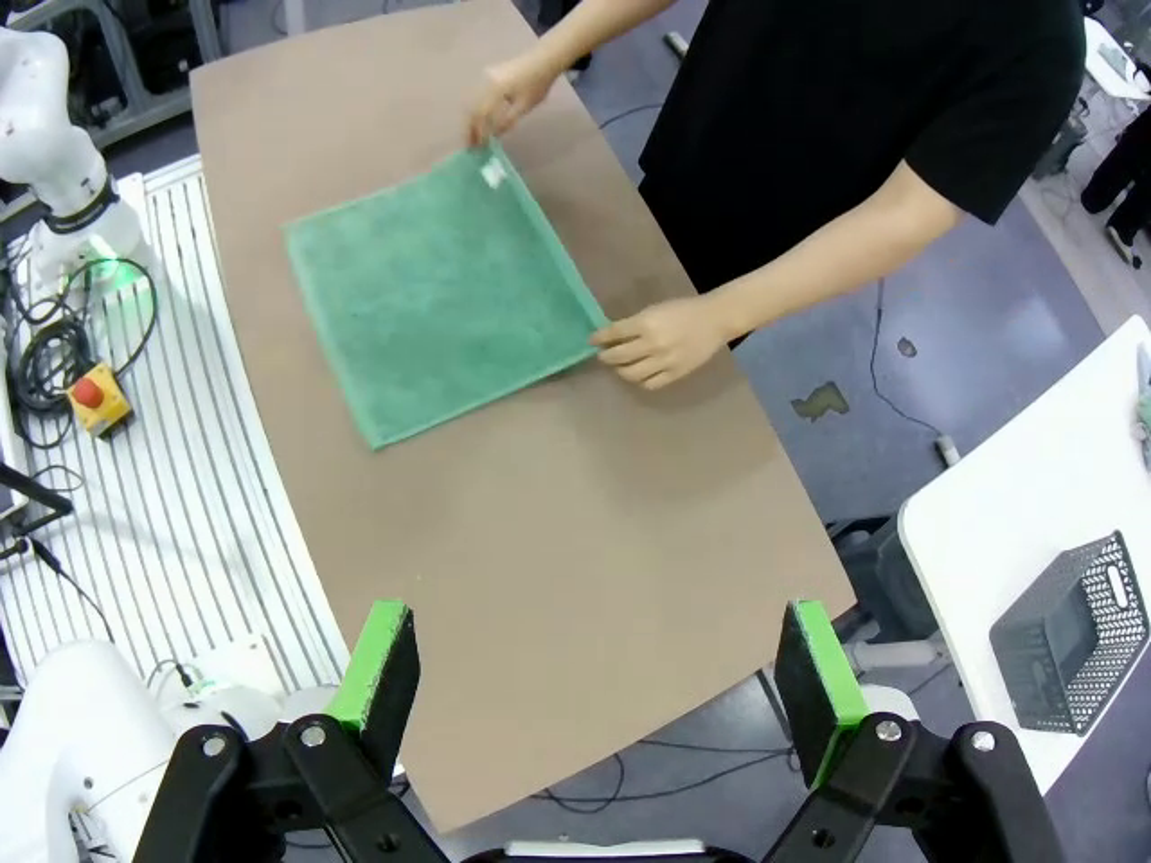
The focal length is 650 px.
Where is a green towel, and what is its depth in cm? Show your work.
Pixel: (445, 295)
Endpoints: (322, 342), (559, 240)
Size in pixels = sqrt((559 - 322)^2 + (342 - 240)^2) = 258 px
True size ≈ 33.4 cm
Distance from the camera = focal length * true size / size in pixels = 650 * 33.4 / 258 = 84.1 cm
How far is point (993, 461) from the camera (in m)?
0.939
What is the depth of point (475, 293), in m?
0.815
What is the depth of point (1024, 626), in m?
0.761
